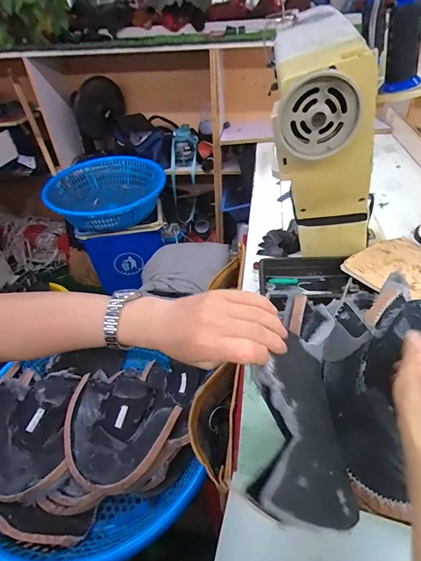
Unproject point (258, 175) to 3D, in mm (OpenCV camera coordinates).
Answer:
(173, -375, 1117)

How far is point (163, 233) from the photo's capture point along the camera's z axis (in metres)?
1.760

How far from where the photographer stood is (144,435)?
2.125 ft

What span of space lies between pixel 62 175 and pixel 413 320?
1.640 m

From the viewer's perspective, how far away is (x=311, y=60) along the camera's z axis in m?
0.474

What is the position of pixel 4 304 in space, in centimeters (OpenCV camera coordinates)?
(-20.8, 2.4, 31.5)

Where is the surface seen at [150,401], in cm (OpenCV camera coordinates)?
(-13.4, 26.8, 69.4)

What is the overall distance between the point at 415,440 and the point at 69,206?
1.700 meters

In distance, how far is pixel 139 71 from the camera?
5.440ft

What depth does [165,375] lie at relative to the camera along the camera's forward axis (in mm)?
774

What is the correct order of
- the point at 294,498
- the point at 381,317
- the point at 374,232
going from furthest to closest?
1. the point at 374,232
2. the point at 381,317
3. the point at 294,498

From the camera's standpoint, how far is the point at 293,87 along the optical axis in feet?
1.386

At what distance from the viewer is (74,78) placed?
1.802 m

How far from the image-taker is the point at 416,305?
387 mm

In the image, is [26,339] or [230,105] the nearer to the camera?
[26,339]

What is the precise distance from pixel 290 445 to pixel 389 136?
4.399 feet

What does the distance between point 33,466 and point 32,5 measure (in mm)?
1776

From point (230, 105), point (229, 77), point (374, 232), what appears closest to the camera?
point (374, 232)

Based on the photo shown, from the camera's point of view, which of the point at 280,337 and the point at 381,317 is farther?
the point at 381,317

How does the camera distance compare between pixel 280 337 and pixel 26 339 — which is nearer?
pixel 280 337

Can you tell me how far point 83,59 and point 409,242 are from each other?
1.709 meters

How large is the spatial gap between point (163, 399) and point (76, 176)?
1356 mm

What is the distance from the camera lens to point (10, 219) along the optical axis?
7.259ft
